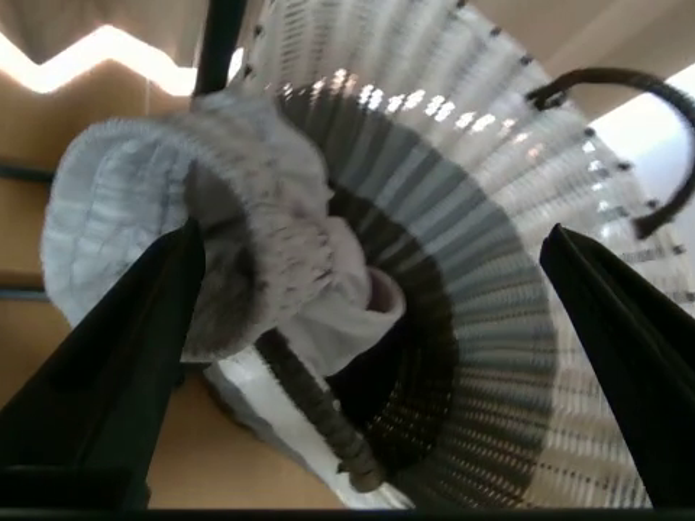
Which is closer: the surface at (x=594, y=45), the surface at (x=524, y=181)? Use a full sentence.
Of the surface at (x=594, y=45) and the surface at (x=524, y=181), nearest the camera position is the surface at (x=524, y=181).
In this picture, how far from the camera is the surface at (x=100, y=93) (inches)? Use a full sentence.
The distance between the lens and the surface at (x=100, y=93) is 25 inches.
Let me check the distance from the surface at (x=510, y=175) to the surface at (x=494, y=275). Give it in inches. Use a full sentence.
As the crow flies, the surface at (x=510, y=175) to the surface at (x=494, y=275) is 5 inches.
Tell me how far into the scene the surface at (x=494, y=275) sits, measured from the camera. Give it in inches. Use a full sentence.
The estimated depth of the surface at (x=494, y=275) from the camera is 23 inches.
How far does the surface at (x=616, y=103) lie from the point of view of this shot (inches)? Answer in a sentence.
The distance from the camera to the surface at (x=616, y=103) comes out to 34 inches.
